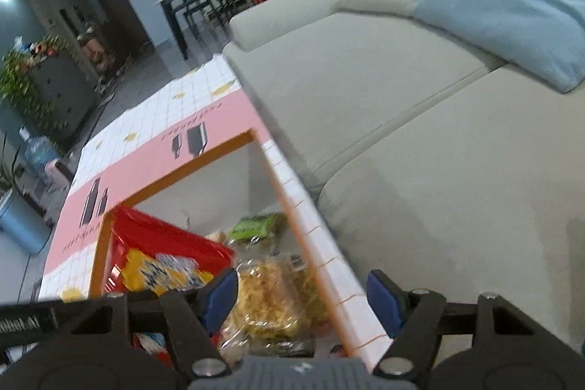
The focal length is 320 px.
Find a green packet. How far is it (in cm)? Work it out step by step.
Location: (252, 228)
Edge pixels: (232, 230), (280, 224)
Span in the image = sqrt((280 - 232)^2 + (230 - 224)^2) = 48 px
Physical span: about 5.3 cm
Depth = focal length * physical span / span in the image = 320 * 5.3 / 48 = 35.3 cm
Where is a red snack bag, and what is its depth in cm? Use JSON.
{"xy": [153, 254], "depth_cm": 17.5}
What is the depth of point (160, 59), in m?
3.543
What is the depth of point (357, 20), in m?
0.770
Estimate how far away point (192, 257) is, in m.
0.193
